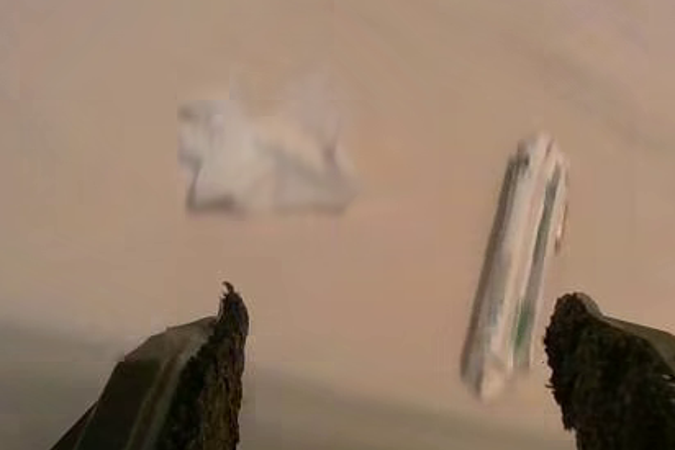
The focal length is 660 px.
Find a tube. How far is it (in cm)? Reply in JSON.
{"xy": [516, 262], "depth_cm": 30.7}
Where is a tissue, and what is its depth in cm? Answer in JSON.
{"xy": [261, 161], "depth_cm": 31.3}
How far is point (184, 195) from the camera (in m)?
0.304
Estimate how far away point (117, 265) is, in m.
0.291
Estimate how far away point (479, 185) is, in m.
0.322
